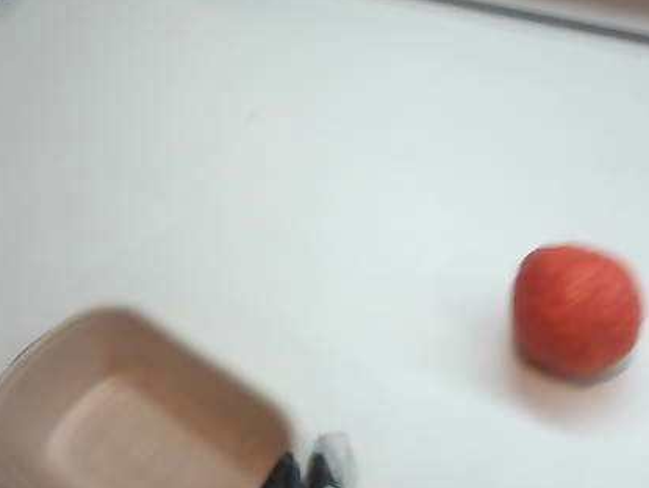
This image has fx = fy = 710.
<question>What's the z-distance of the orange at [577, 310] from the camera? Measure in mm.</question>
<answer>Approx. 377 mm.</answer>
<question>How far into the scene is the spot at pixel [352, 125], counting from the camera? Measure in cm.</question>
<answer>Approx. 59.9 cm.</answer>
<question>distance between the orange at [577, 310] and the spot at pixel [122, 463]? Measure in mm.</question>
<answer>Approx. 274 mm.</answer>
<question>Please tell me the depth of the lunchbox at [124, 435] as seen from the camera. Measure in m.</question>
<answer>Approx. 0.448 m.</answer>
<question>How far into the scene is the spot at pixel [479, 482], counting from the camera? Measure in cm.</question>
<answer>Approx. 39.3 cm.</answer>
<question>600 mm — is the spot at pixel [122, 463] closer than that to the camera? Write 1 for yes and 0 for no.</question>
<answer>1</answer>
